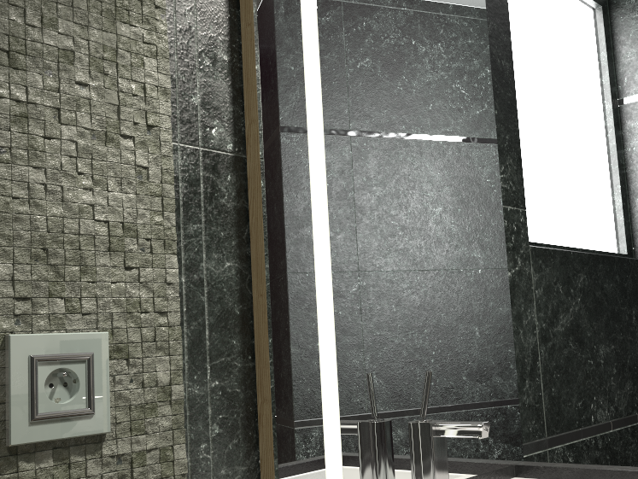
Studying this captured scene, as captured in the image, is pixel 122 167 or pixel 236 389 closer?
pixel 122 167

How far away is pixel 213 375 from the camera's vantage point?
112 cm

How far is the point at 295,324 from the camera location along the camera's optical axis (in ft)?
3.86

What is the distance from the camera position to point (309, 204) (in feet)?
4.05

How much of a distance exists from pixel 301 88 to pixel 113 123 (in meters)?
0.33

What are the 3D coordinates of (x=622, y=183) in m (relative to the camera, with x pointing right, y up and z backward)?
(1.12, 0.21, -2.66)

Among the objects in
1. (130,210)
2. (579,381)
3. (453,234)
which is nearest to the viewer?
(130,210)

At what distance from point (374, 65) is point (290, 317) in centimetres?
52

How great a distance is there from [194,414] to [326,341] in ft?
0.80

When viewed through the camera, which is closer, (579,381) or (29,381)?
(29,381)

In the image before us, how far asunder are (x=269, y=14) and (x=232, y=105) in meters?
0.16

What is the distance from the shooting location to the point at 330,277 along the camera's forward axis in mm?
1244

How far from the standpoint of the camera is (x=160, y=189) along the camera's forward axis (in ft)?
3.61

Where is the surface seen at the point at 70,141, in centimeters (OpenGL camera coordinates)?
(-32, 13, -102)

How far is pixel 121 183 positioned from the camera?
41.8 inches

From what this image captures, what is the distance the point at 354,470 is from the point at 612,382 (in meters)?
1.09

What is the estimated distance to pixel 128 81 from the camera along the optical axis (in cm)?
109

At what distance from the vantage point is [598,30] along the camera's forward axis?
2.76 metres

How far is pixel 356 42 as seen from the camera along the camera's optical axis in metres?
1.38

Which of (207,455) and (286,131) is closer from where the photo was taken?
(207,455)

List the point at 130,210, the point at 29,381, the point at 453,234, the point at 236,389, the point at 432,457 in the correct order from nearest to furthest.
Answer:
1. the point at 29,381
2. the point at 130,210
3. the point at 236,389
4. the point at 432,457
5. the point at 453,234

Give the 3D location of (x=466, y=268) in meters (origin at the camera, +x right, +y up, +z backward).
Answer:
(0.30, -0.06, -1.51)

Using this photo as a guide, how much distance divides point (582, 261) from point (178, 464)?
1317mm
